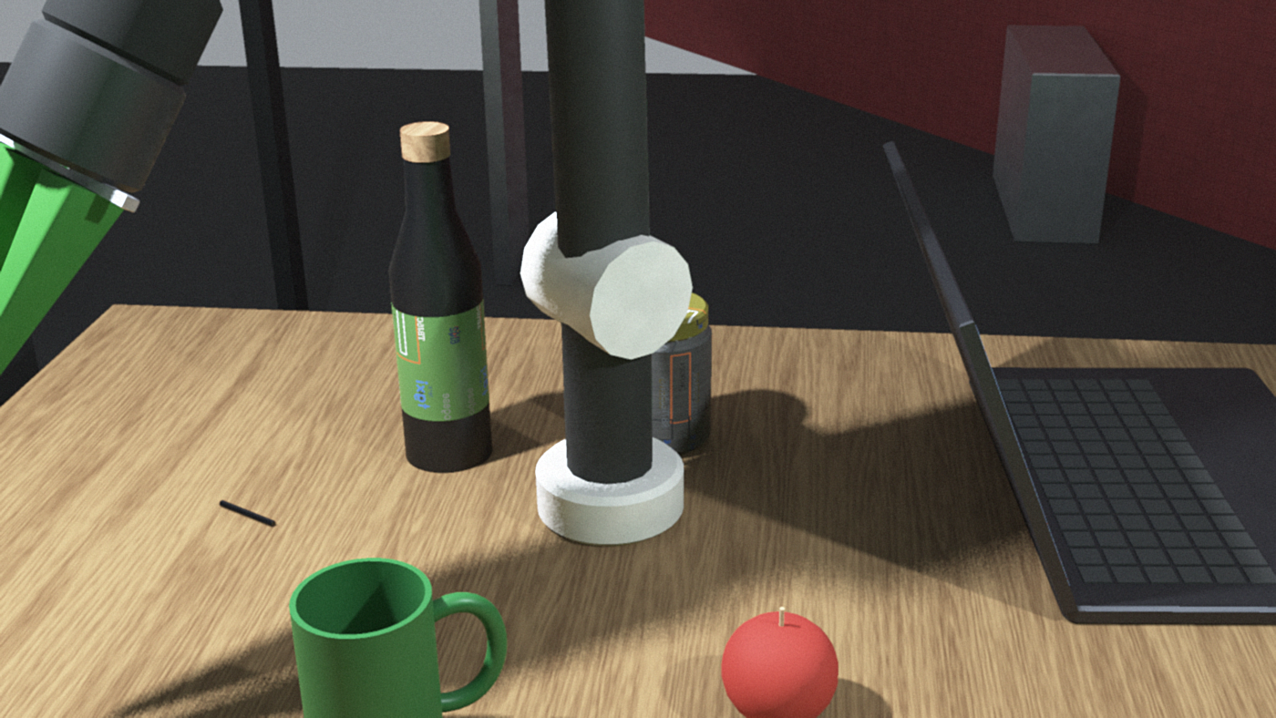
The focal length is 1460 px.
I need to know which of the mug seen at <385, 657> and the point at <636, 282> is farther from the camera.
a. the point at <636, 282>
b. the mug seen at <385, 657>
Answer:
a
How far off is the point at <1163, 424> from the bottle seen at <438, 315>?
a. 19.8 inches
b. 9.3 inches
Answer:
a
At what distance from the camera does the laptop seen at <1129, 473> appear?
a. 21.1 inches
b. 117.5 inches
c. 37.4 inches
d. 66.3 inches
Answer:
c
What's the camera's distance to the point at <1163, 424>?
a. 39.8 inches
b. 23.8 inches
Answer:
a
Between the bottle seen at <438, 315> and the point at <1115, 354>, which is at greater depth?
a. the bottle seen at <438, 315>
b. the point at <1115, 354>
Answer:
b
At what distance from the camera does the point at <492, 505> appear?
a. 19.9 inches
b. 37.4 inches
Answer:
b
